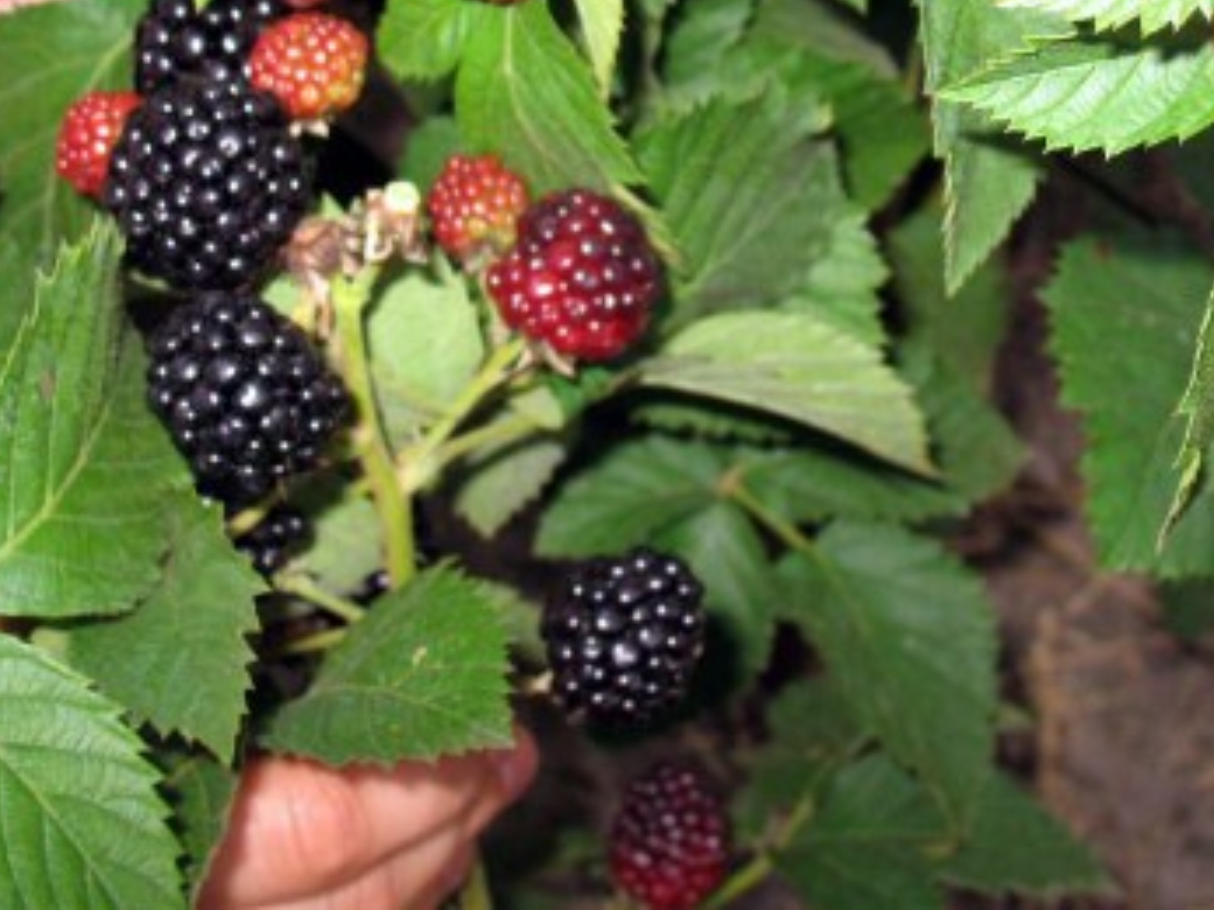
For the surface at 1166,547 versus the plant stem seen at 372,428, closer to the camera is the plant stem seen at 372,428.
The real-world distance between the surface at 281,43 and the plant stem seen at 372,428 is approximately 5.9 cm.
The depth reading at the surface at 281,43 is 43.8 cm.
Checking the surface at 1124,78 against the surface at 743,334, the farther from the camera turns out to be the surface at 743,334.
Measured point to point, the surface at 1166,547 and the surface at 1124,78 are 17.7 cm apart.
